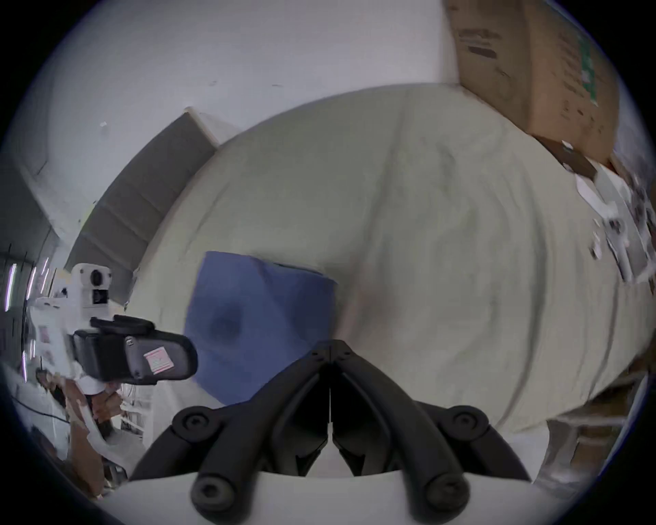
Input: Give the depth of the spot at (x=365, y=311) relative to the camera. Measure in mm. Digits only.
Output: 211
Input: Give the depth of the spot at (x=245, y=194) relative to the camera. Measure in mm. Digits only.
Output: 445
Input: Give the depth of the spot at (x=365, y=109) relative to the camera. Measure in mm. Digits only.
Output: 504
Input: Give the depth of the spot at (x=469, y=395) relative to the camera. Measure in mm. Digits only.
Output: 128
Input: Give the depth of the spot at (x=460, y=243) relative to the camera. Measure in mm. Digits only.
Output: 208
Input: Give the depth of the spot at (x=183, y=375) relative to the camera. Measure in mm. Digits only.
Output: 106
